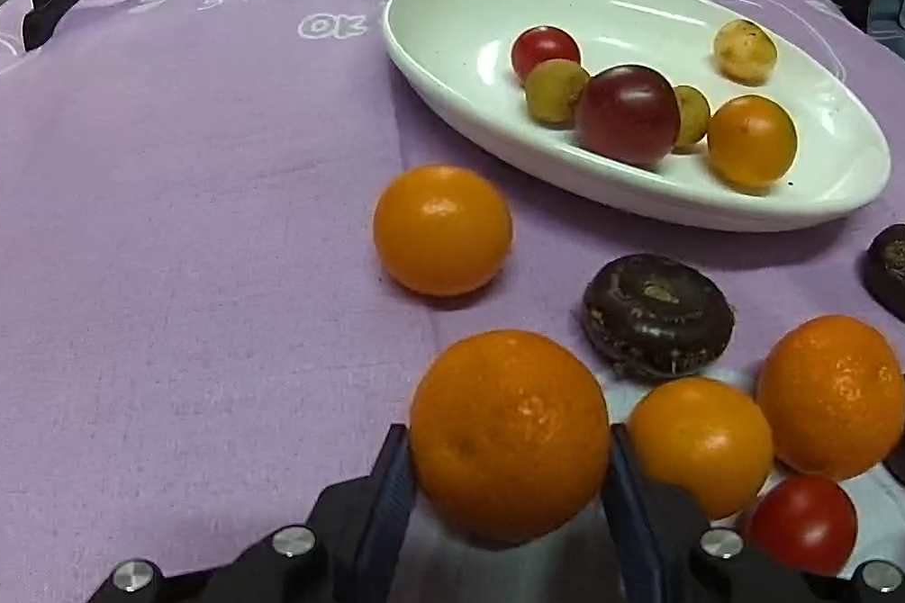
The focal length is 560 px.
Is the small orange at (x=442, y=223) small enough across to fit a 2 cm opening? no
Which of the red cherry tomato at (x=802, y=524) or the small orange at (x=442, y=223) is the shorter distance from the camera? the red cherry tomato
